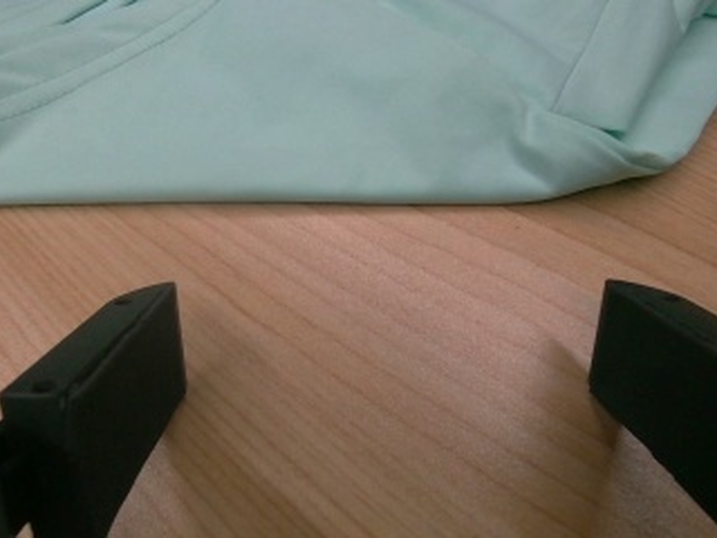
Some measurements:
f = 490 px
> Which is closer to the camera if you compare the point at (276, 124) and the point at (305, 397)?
The point at (305, 397).
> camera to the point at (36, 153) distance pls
124 millimetres.
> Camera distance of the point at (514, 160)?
126 millimetres.
